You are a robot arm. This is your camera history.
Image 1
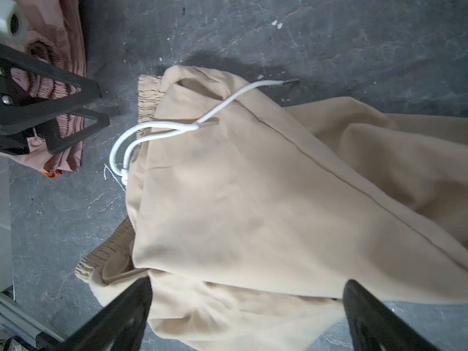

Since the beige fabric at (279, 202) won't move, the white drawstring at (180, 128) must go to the right in the image to meet it.
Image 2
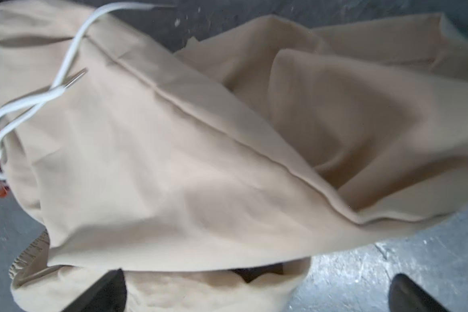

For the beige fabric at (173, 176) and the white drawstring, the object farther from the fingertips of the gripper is the white drawstring.
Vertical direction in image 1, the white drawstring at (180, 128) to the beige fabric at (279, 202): down.
